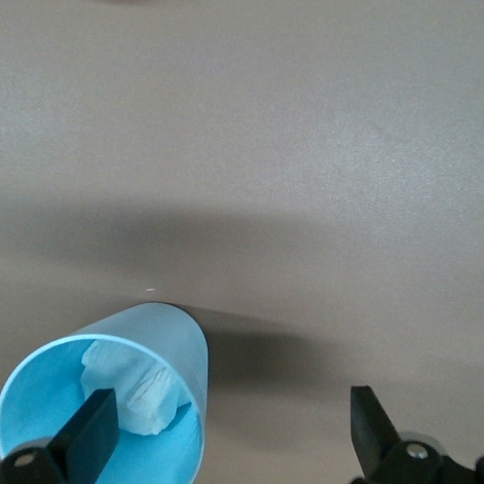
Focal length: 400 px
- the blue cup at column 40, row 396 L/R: left
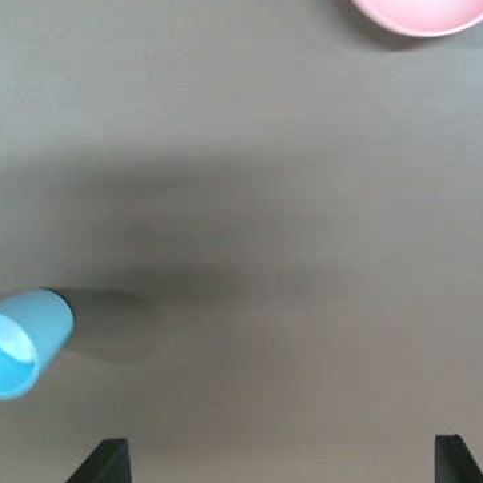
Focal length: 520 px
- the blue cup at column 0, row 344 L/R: left
